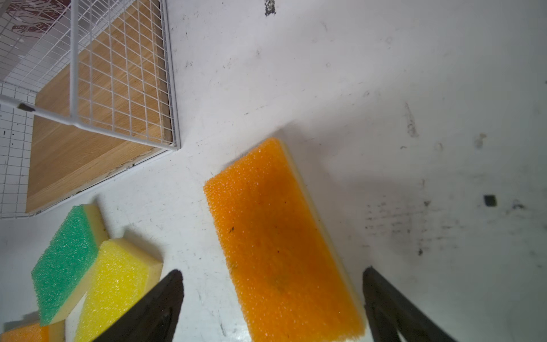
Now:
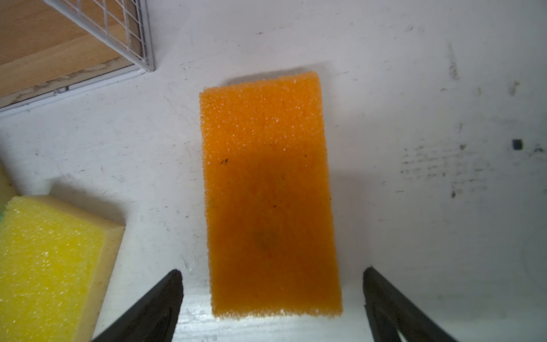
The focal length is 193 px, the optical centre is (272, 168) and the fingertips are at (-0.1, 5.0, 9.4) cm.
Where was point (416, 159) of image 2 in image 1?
[379, 215]
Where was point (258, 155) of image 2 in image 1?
[252, 215]
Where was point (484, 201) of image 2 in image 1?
[455, 260]
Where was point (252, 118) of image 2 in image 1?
[240, 189]
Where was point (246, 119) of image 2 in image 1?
[237, 192]
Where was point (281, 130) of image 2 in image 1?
[262, 190]
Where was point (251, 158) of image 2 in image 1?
[249, 220]
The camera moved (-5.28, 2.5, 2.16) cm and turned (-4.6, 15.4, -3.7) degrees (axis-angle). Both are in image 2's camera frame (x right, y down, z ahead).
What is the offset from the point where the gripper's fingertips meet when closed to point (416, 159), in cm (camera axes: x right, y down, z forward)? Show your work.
Match in image 1: (379, 215)
Lens distortion: small
With the camera's turn undone = (379, 215) rotated by (4.6, -15.4, 3.7) degrees = (315, 199)
Disparity in x = 315 - 416 = -101 px
Pixels from centre = 315 - 272 = 43 px
Depth = (focal length · move right - pixels from centre · move ahead) / disparity = (193 · (-5.28) - 43 · 2.16) / (-101) = (-1019.04 - 92.88) / (-101) = -1111.92 / (-101) = 11.0 cm
Right of the camera = (x - centre x) · depth / focal length = (416 - 272) · 11.0 / 193 = 8.2 cm
Down from the camera = (y - centre y) · depth / focal length = (159 - 168) · 11.0 / 193 = -0.5 cm
From the fingertips = (right, down, depth) - fingertips = (8.2, -0.5, 11.0) - (-0.1, 5.0, 9.4) = (8.3, -5.5, 1.6) cm
Is that point where the fingertips would close? no
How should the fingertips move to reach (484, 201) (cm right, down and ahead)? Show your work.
Match in image 1: (455, 260)
Lens distortion: small
With the camera's turn undone = (455, 260) rotated by (4.6, -15.4, 3.7) degrees = (367, 236)
Disparity in x = 367 - 484 = -117 px
Pixels from centre = 367 - 272 = 95 px
Depth = (focal length · move right - pixels from centre · move ahead) / disparity = (193 · (-5.28) - 95 · 2.16) / (-117) = (-1019.04 - 205.2) / (-117) = -1224.24 / (-117) = 10.5 cm
Right of the camera = (x - centre x) · depth / focal length = (484 - 272) · 10.5 / 193 = 11.5 cm
Down from the camera = (y - centre y) · depth / focal length = (201 - 168) · 10.5 / 193 = 1.8 cm
From the fingertips = (right, down, depth) - fingertips = (11.5, 1.8, 10.5) - (-0.1, 5.0, 9.4) = (11.6, -3.2, 1.1) cm
Is that point where the fingertips would close? no
